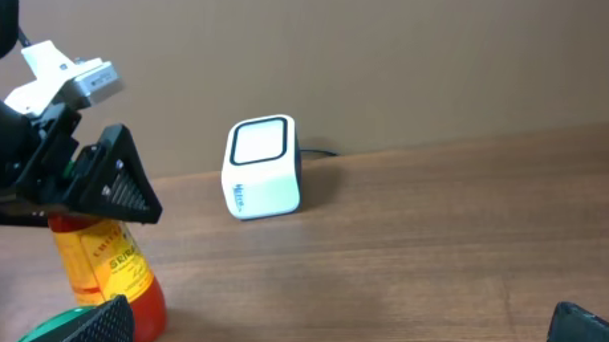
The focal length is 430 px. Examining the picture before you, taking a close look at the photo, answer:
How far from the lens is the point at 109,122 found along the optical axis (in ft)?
2.28

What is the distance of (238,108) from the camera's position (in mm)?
644

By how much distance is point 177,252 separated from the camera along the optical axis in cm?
50.1

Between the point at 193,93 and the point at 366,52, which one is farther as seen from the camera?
the point at 193,93

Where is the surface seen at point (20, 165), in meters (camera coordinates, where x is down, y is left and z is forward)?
(-0.004, 0.172, 0.276)

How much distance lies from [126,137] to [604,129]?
57.1cm

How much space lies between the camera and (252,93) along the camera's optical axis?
629 mm

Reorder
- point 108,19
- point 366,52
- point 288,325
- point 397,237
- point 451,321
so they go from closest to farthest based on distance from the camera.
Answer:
1. point 451,321
2. point 288,325
3. point 397,237
4. point 366,52
5. point 108,19

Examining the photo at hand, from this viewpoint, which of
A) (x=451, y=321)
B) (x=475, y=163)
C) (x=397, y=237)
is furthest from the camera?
(x=475, y=163)

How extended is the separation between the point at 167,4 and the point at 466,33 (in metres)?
0.40

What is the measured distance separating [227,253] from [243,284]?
6.2 centimetres

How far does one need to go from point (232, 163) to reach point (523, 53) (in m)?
0.40

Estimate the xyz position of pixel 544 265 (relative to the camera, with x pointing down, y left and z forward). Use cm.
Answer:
(8.0, -20.3, 34.8)

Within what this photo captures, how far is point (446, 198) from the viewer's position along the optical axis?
0.47 m

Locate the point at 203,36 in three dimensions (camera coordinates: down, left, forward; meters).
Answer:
(-0.185, 0.137, 0.602)

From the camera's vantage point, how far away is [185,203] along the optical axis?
0.61m

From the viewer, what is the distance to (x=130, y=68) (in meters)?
0.65

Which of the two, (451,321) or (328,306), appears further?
(328,306)

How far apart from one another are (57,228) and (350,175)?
13.80 inches

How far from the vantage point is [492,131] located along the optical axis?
587mm

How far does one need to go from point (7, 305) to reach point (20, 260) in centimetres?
9.9

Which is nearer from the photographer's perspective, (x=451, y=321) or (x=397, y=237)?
(x=451, y=321)

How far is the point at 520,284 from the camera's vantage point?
33.6 cm
